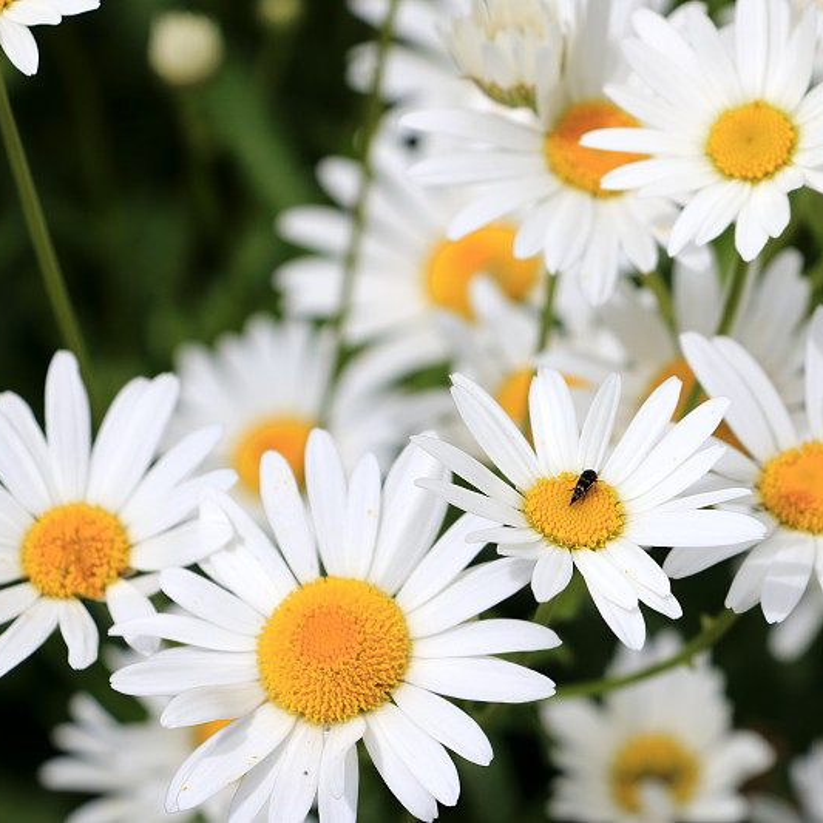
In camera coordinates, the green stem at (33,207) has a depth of 327 mm.
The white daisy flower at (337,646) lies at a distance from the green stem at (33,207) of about 91 mm.
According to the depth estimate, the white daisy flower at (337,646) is 297 mm from the camera.
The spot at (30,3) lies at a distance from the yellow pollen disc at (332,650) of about 110 mm.
